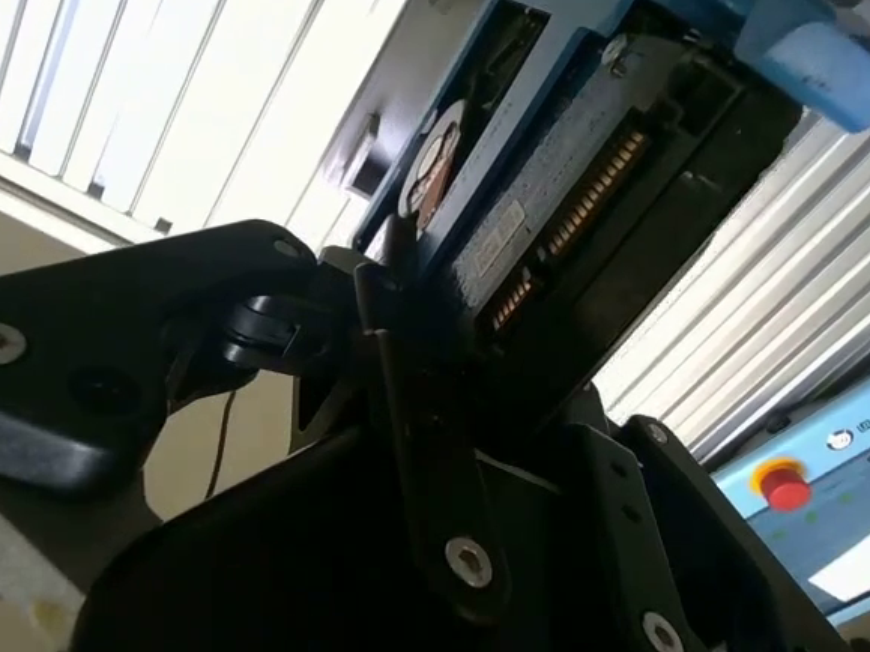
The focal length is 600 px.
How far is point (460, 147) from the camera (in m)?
0.16
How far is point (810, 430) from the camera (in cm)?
40.0
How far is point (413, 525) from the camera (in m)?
0.07
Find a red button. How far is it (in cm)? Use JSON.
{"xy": [786, 492], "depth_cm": 39.9}
